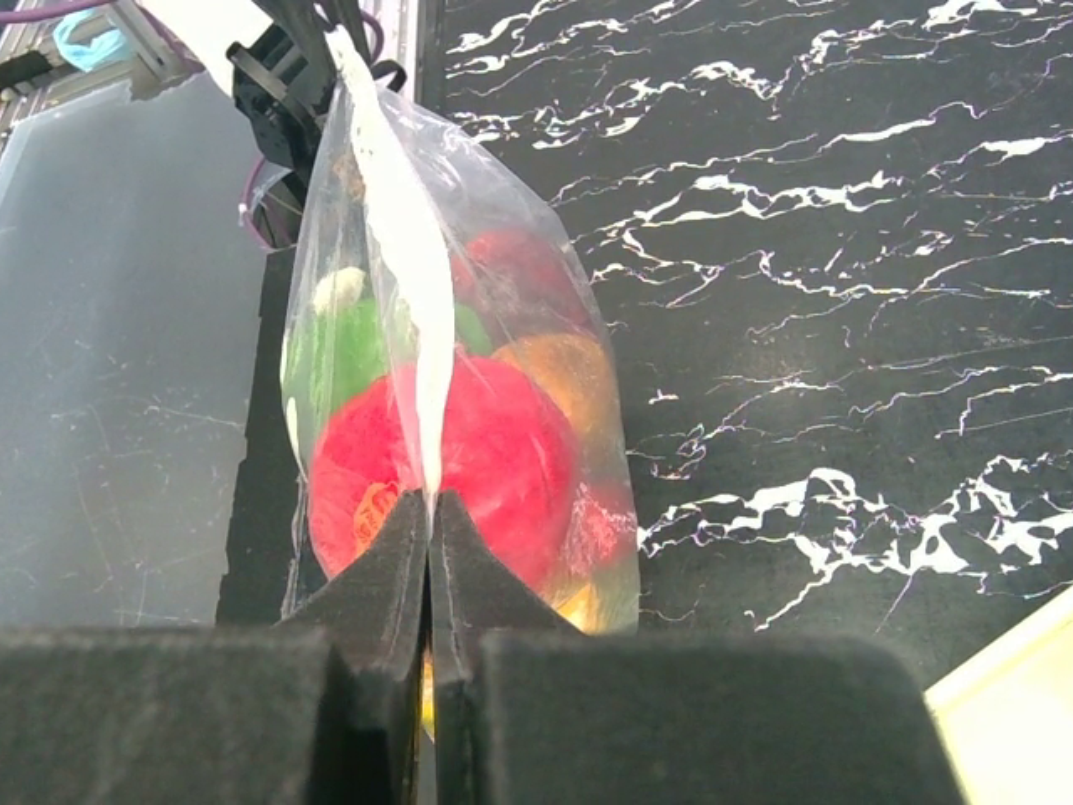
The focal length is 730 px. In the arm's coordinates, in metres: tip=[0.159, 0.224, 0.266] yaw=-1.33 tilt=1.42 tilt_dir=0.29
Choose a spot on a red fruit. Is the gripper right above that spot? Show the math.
Red fruit: pixel (508, 440)
Where the gripper would land: (596, 695)
Error right in the picture ≈ 0.019 m (measured in the arm's xy plane; from this camera angle, the point appears left of the landing spot)
Error up in the picture ≈ 0.019 m
Picture right, in the arm's axes = (cos(yaw), sin(yaw)) = (cos(-1.33), sin(-1.33)) = (0.238, -0.971)
Picture up, in the arm's axes = (-sin(yaw), cos(yaw)) = (0.971, 0.238)
Move = error right · picture right + error up · picture up = 0.019 · (0.238, -0.971) + 0.019 · (0.971, 0.238) = (0.023, -0.014) m
Goal = tip + move = (0.159, 0.224) + (0.023, -0.014) = (0.182, 0.210) m
Distance to move = √(0.023² + (-0.014)²) = 0.027 m
Lined up (within 0.02 m)? 0.027 ≥ 0.02, so no
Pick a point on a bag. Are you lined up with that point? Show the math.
Bag: pixel (513, 373)
Where the gripper would land: (596, 695)
Error right in the picture ≈ 0.020 m (measured in the arm's xy plane; from this camera angle, the point appears left of the landing spot)
Error up in the picture ≈ 0.040 m
Picture right, in the arm's axes = (cos(yaw), sin(yaw)) = (cos(-1.33), sin(-1.33)) = (0.238, -0.971)
Picture up, in the arm's axes = (-sin(yaw), cos(yaw)) = (0.971, 0.238)
Move = error right · picture right + error up · picture up = 0.020 · (0.238, -0.971) + 0.040 · (0.971, 0.238) = (0.044, -0.010) m
Goal = tip + move = (0.159, 0.224) + (0.044, -0.010) = (0.203, 0.214) m
Distance to move = √(0.044² + (-0.010)²) = 0.045 m
Lined up (within 0.02 m)? 0.045 ≥ 0.02, so no
